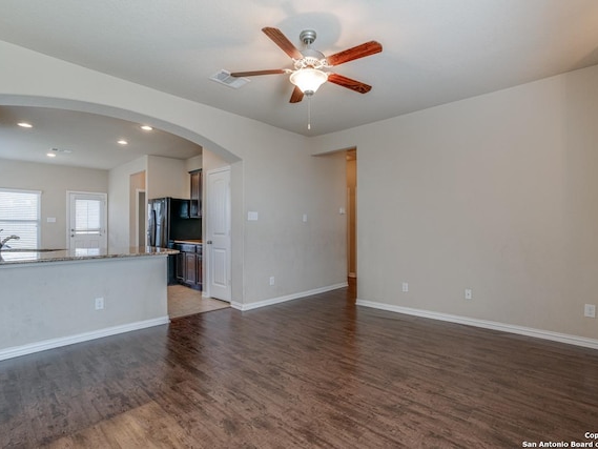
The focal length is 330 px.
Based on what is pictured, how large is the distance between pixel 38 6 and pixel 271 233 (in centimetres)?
350

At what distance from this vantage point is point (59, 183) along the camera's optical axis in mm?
8281

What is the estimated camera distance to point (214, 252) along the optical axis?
5.48 meters

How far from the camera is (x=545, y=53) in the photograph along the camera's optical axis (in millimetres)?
2820

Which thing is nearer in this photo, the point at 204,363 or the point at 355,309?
the point at 204,363

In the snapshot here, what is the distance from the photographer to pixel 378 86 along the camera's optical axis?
11.5 feet

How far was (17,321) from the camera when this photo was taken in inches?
125

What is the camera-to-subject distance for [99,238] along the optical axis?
897 cm

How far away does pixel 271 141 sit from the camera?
504 centimetres

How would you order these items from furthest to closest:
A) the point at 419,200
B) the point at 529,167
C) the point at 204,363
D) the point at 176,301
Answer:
1. the point at 176,301
2. the point at 419,200
3. the point at 529,167
4. the point at 204,363

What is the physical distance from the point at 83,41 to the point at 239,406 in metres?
3.08

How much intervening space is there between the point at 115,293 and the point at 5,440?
1963 millimetres

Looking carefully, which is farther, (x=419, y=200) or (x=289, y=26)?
(x=419, y=200)

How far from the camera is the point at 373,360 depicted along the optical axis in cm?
291

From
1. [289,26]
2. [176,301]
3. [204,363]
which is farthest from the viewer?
[176,301]

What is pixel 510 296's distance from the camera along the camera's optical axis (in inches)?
141

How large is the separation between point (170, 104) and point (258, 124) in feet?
4.41

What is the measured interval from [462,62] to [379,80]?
776mm

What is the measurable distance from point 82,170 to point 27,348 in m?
6.75

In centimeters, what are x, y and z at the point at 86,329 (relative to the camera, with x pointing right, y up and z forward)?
(-226, -112, 355)

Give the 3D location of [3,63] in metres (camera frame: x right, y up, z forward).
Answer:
(-2.42, 1.32, 2.75)

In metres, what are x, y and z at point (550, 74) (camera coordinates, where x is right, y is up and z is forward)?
(2.54, 1.52, 3.22)

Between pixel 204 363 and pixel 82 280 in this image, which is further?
pixel 82 280
